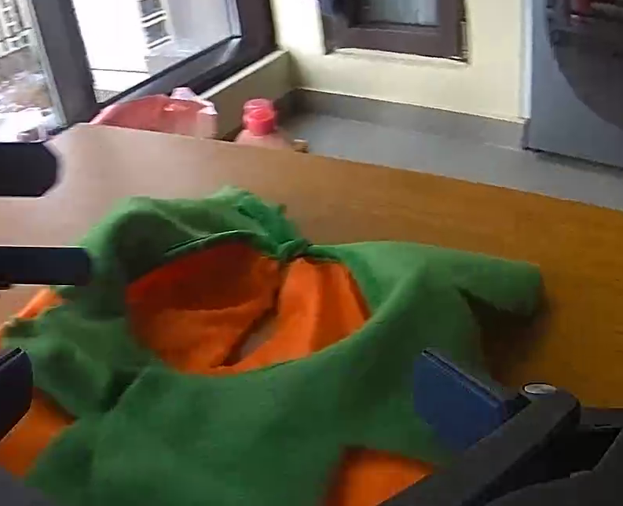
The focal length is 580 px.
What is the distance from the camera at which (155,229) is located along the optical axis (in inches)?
12.73

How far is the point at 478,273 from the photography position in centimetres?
29.6

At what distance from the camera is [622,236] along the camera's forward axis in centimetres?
35.8

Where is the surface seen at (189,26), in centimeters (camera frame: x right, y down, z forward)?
(-39.4, -76.0, 183.0)

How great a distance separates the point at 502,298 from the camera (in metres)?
0.297

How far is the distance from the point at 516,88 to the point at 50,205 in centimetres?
135.4

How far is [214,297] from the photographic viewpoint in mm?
327

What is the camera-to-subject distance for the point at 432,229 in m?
0.384

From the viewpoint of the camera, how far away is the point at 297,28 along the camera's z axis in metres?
1.717

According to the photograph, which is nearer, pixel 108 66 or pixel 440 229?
pixel 440 229

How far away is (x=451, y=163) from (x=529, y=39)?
0.395 meters

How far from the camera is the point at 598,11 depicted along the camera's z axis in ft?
3.900

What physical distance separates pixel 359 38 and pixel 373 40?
0.147ft

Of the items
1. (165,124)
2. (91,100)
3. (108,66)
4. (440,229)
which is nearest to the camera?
(440,229)

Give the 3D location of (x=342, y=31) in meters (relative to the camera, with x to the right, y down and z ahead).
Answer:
(0.107, -0.658, 1.665)

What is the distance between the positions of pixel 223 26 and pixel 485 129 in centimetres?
88.2

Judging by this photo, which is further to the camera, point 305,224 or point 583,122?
point 583,122

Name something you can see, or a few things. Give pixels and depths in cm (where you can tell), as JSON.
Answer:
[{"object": "green collar", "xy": [251, 419]}, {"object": "wooden table", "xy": [605, 280], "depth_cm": 32.7}]
